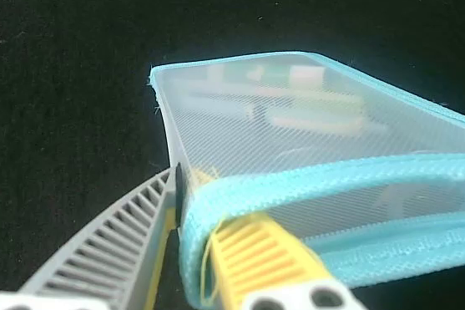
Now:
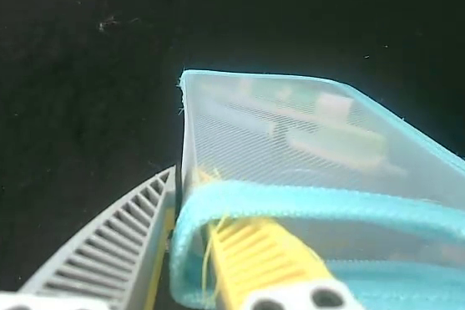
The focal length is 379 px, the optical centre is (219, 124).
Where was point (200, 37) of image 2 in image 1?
[93, 36]
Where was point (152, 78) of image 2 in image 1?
[52, 90]
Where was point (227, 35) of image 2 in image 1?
[120, 28]
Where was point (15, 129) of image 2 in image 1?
out of view
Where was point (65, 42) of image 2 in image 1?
out of view
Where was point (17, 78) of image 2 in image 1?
out of view
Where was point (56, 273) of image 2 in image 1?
on the gripper
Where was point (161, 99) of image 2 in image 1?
[67, 108]
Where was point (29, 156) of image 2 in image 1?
out of view
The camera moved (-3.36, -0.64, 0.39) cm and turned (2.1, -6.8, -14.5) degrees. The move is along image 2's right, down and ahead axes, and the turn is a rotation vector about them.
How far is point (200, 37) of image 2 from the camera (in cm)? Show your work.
Same point in image 1: (93, 36)
Lens distortion: small
With the camera's turn undone = (93, 36) rotated by (-2.1, 6.8, 14.5) degrees = (165, 31)
Disparity in x = 165 − 200 = -35 px
Pixels from centre = 165 − 219 = -54 px
Depth = (focal length × move right − pixels from centre × move ahead) ÷ disparity = (379 × (-3.36) − (-54) × 0.39) ÷ (-35) = (-1273.44 − (-21.06)) ÷ (-35) = -1252.38 ÷ (-35) = 35.8 cm
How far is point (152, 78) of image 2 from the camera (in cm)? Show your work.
Same point in image 1: (52, 90)
Lens distortion: small
With the camera's turn undone = (52, 90) rotated by (-2.1, 6.8, 14.5) degrees = (115, 72)
Disparity in x = 115 − 152 = -37 px
Pixels from centre = 115 − 219 = -104 px
Depth = (focal length × move right − pixels from centre × move ahead) ÷ disparity = (379 × (-3.36) − (-104) × 0.39) ÷ (-37) = (-1273.44 − (-40.56)) ÷ (-37) = -1232.88 ÷ (-37) = 33.3 cm
